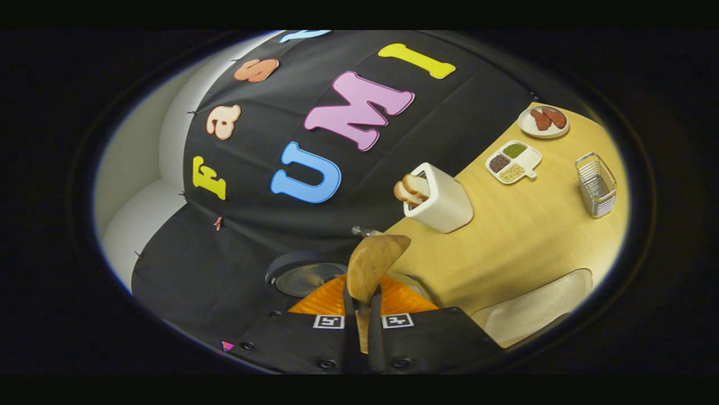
Along the viewing direction, how far away is the spot at 325,145? A rough figure will do.
58 centimeters

If you stretched a string from the spot at 479,223 straight to the spot at 389,199, how long would it be? A rough figure will do.
45 centimeters

Farther one, the spot at 393,252 or the spot at 476,275?
the spot at 476,275

